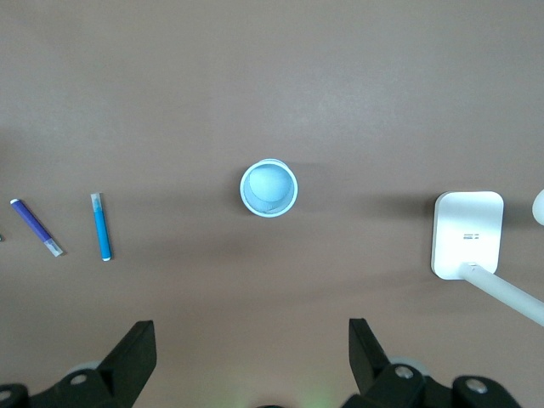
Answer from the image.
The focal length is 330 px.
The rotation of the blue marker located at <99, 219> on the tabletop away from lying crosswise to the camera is 84°.
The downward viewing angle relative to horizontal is 79°.
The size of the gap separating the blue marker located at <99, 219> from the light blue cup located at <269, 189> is 27.1 cm.
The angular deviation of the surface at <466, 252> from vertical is 88°.
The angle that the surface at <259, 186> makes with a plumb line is 88°.
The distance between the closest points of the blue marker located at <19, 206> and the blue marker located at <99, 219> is 8.1 cm.
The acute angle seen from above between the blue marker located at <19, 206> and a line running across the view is 57°.
